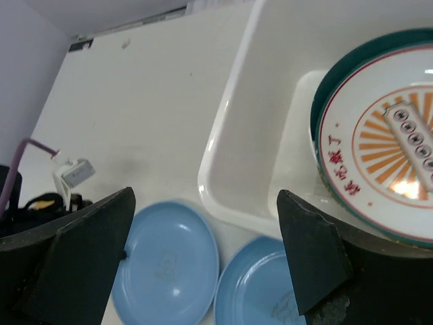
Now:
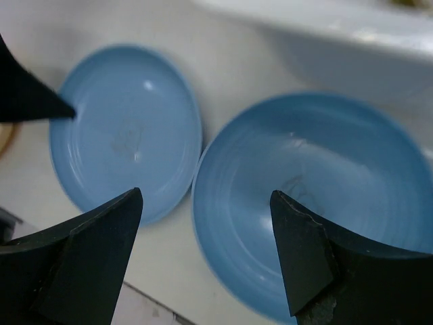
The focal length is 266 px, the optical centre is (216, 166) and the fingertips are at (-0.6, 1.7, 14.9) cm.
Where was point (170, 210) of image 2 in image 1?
[196, 323]
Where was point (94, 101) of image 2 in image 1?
[142, 241]
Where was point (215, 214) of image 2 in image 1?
out of view
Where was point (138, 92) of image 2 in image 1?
[174, 232]
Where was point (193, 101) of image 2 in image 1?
[212, 237]
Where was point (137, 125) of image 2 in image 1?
[172, 255]
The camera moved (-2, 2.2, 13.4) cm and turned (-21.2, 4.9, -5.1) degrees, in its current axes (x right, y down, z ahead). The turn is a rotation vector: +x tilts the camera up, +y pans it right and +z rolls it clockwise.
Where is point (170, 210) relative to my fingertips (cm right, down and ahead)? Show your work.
Match in image 1: (196, 323)
Lens distortion: small
With the camera's turn undone = (196, 323) rotated by (21.2, -4.9, 5.1) degrees = (168, 208)
Parallax in x = 168 - 170 = -2 px, too small to triangulate
Depth ≈ 27.2 cm
Right of the camera = (x - centre x) × depth / focal length = (170 - 216) × 27.2 / 266 = -4.7 cm
Down from the camera = (y - centre y) × depth / focal length = (210 - 166) × 27.2 / 266 = 4.5 cm
Offset = (right, down, depth) - fingertips = (-4.7, 4.5, 27.2) - (-0.6, 1.7, 14.9) = (-4.1, 2.8, 12.3) cm
Between the fingers? no
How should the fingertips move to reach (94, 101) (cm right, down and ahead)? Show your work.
Match in image 1: (142, 241)
Lens distortion: small
With the camera's turn undone = (142, 241) rotated by (21.2, -4.9, 5.1) degrees = (117, 133)
Parallax in y = 133 - 101 = 32 px
Pixels from centre = 133 - 166 = -33 px
Depth = (focal length × move down - pixels from centre × move ahead) / parallax = (266 × 2.2 - (-33) × 13.4) / 32 = (585.2 - (-442.2)) / 32 = 1027.4 / 32 = 32.1 cm
Right of the camera ≈ -15.0 cm
Down from the camera ≈ -7.9 cm
Offset = (right, down, depth) - fingertips = (-15.0, -7.9, 32.1) - (-0.6, 1.7, 14.9) = (-14.4, -9.6, 17.2) cm
Between the fingers? no
